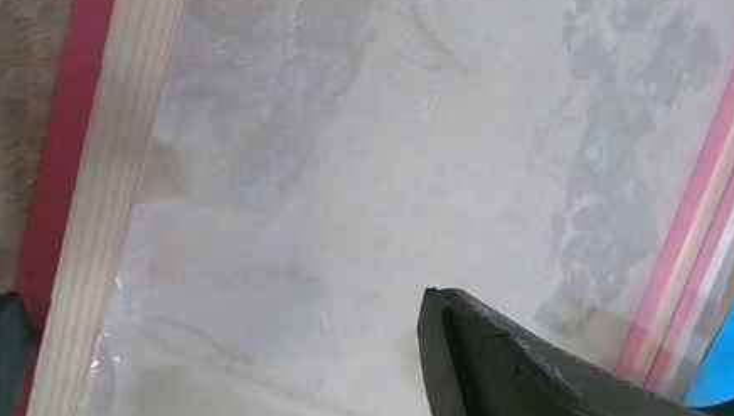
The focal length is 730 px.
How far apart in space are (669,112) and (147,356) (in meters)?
0.247

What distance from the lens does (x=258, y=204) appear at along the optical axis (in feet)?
0.630

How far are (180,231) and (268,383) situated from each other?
0.211 feet

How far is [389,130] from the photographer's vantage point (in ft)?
0.709

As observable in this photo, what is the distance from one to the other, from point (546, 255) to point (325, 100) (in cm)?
14.2

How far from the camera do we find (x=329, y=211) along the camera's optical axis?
8.30 inches

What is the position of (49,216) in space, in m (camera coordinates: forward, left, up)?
(0.151, 0.070, -0.002)

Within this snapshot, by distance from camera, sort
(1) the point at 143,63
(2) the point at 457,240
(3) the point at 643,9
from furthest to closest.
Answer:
(3) the point at 643,9 > (2) the point at 457,240 > (1) the point at 143,63

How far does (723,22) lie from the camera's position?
0.331m

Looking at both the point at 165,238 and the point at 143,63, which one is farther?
the point at 165,238

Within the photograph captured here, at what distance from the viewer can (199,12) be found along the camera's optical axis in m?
0.160

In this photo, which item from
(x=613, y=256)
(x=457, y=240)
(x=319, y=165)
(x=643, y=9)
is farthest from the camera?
(x=613, y=256)

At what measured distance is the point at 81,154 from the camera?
14.9 cm

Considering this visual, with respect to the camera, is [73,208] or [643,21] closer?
[73,208]

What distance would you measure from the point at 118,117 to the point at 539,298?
209mm

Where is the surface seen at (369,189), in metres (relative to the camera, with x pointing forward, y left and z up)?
(0.219, 0.000, 0.006)

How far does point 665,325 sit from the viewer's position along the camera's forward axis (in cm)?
40.0

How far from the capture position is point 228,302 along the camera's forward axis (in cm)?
19.7

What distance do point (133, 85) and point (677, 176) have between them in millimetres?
279

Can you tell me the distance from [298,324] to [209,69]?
8.6cm

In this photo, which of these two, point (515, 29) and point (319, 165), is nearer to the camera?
point (319, 165)

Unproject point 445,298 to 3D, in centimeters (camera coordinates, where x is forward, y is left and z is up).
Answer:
(14.5, -1.5, -1.8)

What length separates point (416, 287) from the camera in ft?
0.825
